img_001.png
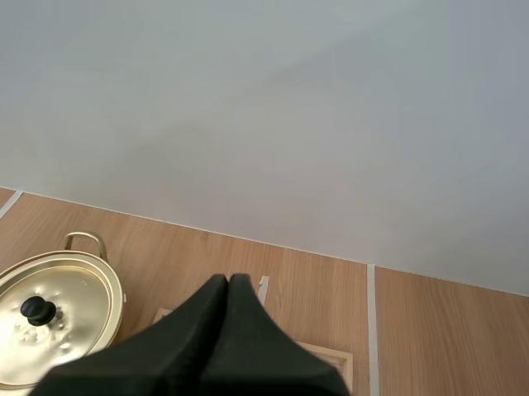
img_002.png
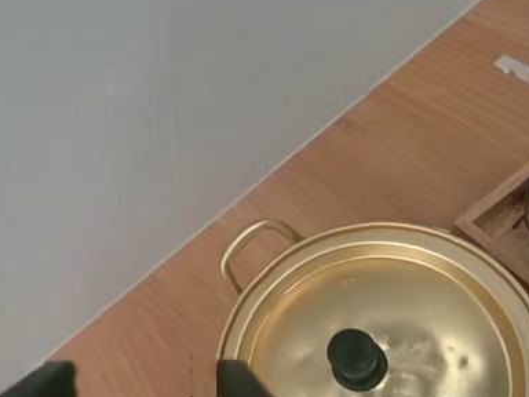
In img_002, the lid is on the right.
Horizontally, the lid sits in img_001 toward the left.
